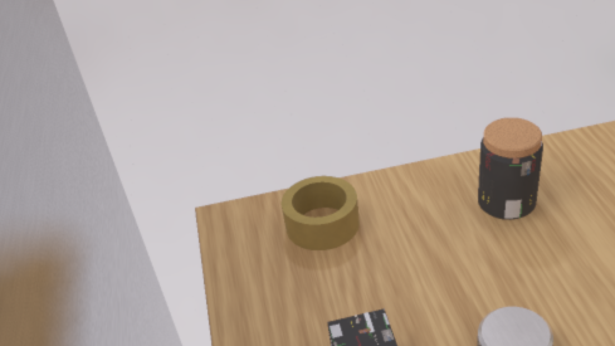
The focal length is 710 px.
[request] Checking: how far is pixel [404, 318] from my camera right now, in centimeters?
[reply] 86 cm
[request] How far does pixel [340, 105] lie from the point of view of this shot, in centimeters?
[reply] 275 cm
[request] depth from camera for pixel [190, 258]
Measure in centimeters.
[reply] 217 cm
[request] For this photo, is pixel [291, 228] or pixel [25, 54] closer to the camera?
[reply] Pixel [25, 54]
